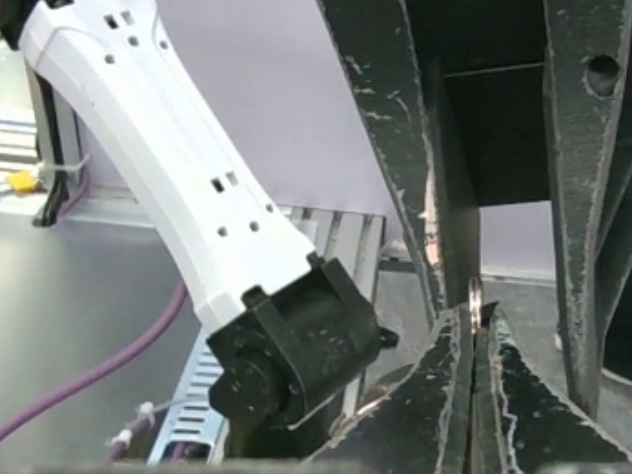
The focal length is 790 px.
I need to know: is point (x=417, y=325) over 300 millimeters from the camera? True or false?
True.

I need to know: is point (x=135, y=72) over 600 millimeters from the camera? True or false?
False.

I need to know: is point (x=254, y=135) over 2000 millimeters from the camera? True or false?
False.

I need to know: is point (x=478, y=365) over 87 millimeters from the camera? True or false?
True.

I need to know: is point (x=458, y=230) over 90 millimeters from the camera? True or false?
True.

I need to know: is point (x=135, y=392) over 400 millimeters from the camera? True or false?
True.

